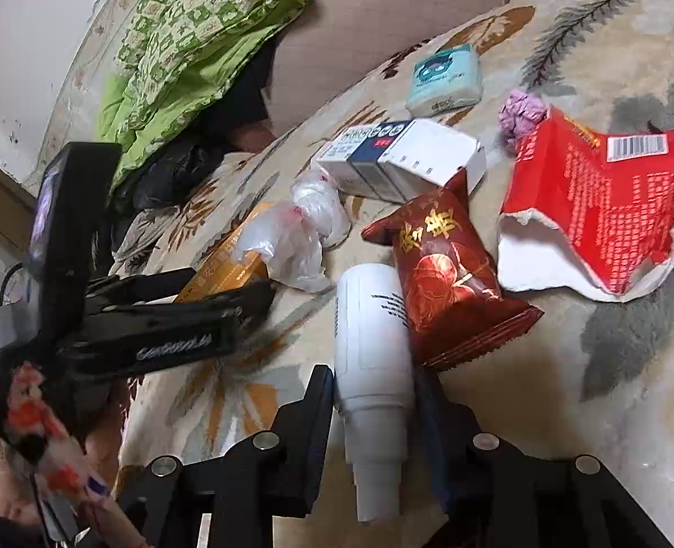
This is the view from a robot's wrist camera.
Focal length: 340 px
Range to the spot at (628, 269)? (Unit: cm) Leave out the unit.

8.2

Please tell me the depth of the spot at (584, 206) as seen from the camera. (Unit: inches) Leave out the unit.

3.8

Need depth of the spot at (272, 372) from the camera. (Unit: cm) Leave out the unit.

18.2

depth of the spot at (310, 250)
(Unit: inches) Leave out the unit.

7.2

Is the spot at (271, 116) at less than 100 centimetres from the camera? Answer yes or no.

yes

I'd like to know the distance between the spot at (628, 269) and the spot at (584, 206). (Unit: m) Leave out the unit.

0.027

